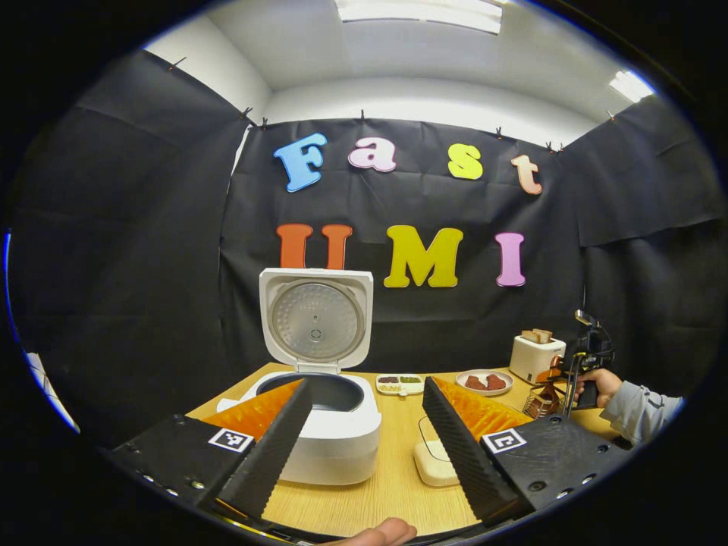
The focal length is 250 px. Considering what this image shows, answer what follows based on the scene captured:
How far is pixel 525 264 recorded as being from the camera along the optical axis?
0.929m

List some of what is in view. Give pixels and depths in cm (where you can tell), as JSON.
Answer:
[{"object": "chopstick holder", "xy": [544, 400], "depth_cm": 32.4}, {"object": "divided dish", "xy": [400, 383], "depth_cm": 67.8}, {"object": "rice cooker", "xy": [318, 409]}, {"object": "small white container", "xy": [435, 462]}]

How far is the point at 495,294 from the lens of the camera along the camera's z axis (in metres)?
0.932

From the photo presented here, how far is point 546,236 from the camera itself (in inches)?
36.05

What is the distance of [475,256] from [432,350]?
0.484m

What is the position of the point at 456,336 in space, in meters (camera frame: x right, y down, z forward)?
(0.386, 0.302, 0.928)

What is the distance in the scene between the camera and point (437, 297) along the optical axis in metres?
0.939

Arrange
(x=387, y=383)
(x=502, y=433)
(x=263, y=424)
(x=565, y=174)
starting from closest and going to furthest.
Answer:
(x=502, y=433), (x=263, y=424), (x=387, y=383), (x=565, y=174)

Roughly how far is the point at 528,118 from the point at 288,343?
190.8cm

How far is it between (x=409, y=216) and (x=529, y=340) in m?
0.708

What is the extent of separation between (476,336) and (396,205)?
717 mm

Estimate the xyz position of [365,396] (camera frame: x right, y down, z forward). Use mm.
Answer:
(0, 246, 376)

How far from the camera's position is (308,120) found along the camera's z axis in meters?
0.974

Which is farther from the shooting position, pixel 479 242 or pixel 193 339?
pixel 479 242

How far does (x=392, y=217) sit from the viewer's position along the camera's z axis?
954mm

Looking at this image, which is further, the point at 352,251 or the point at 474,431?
the point at 352,251

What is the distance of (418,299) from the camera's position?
94.0 centimetres

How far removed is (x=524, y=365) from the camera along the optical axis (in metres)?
0.605
